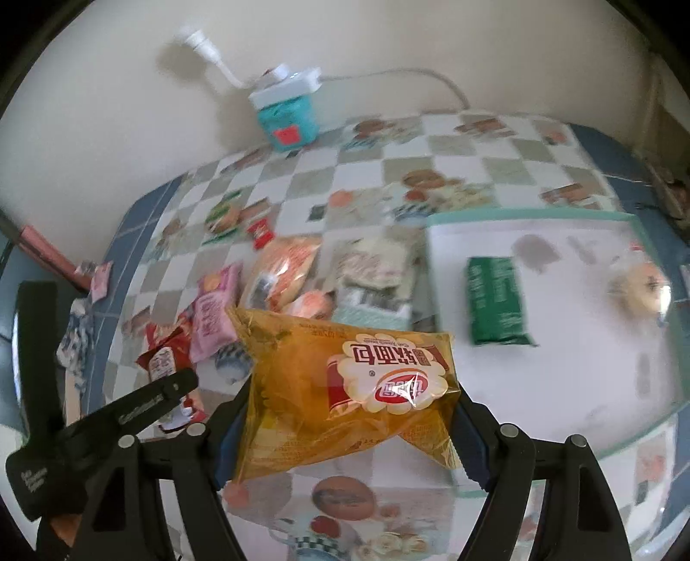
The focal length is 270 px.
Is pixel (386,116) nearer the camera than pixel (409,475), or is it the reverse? pixel (409,475)
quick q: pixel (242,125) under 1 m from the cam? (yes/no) Yes
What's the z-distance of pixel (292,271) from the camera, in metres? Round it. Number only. 0.24
